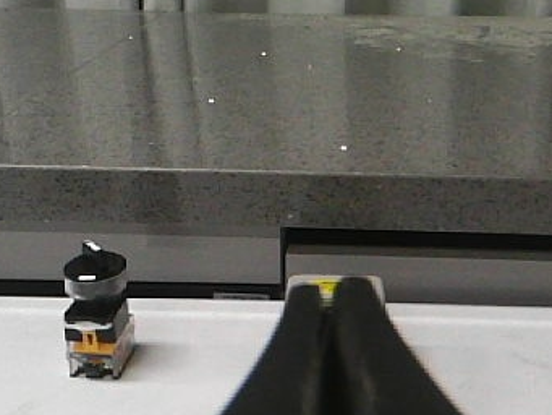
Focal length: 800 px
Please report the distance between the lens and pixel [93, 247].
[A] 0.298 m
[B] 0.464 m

B

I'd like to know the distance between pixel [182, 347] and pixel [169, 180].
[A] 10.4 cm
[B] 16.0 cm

A

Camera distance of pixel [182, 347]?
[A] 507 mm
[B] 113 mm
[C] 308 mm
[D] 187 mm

A

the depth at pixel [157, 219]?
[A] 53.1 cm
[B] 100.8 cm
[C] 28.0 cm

A

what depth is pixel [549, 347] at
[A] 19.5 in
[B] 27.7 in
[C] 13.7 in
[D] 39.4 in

A

